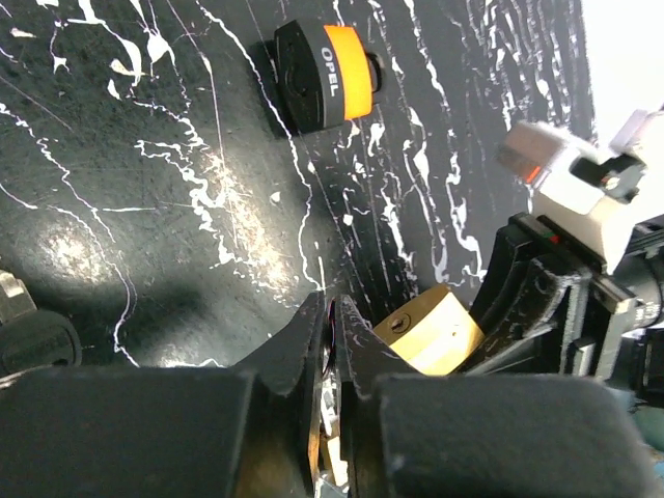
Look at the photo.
> In this picture, how far from the camera is the point at (119, 48)?
13.8 cm.
> Is the gap between the camera and the point at (9, 218) smaller than 20 cm? Answer yes or no.
Yes.
> What depth would a depth sensor at the camera report for the point at (93, 308)?
13.5 cm.
> What depth does the camera see the point at (19, 204) at?
12.0 cm.
> Looking at this photo, what's the depth of the point at (589, 202)?
18.1 cm.
> Find the distance between the point at (582, 337) and the camera.
21.2 cm.
> Determine the distance from the point at (119, 48) to the point at (582, 337).
24.7 cm.
